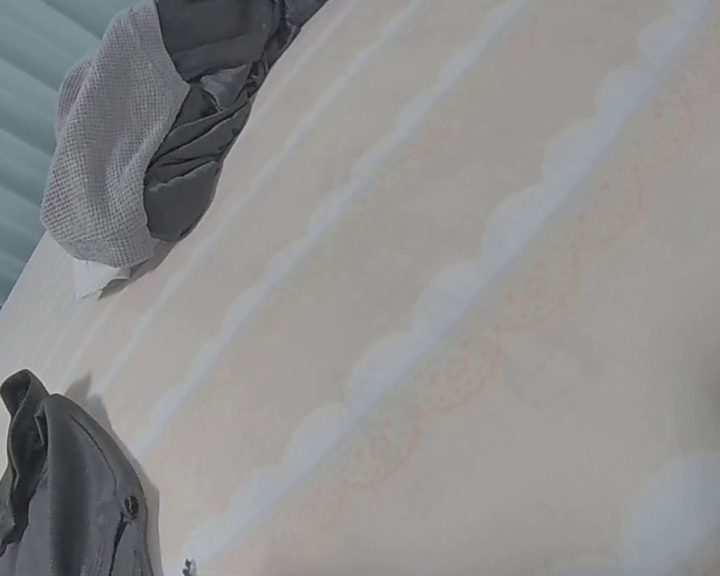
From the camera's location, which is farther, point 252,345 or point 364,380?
point 252,345

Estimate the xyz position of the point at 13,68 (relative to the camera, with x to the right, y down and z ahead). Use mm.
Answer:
(-978, -754, 1051)

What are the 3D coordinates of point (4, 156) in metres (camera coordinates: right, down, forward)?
(-1.085, -0.501, 1.126)

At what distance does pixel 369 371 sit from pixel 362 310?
0.023 metres

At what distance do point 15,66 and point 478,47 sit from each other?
149.2cm

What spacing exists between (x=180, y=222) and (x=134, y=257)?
38 millimetres

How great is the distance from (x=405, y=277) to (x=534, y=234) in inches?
1.58

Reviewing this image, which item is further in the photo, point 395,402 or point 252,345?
point 252,345

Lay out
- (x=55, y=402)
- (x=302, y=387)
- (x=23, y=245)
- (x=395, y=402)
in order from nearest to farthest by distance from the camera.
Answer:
1. (x=395, y=402)
2. (x=302, y=387)
3. (x=55, y=402)
4. (x=23, y=245)

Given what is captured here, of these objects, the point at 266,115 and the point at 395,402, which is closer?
the point at 395,402

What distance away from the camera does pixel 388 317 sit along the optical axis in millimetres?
139

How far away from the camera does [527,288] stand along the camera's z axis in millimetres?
117

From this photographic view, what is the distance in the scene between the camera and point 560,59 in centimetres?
15.5

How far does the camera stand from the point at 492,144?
0.153 m

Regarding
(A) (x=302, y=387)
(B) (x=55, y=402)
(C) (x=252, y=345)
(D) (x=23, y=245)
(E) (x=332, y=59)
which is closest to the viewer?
(A) (x=302, y=387)

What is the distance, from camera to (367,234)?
167 millimetres

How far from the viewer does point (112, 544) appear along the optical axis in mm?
147

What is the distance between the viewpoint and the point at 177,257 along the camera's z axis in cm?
26.5

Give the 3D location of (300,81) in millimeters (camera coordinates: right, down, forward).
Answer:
(-33, -137, 290)

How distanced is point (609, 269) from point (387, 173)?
0.095 metres

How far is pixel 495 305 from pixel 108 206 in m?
0.235

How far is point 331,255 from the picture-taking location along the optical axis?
17.2cm

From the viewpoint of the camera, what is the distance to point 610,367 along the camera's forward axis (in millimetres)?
94
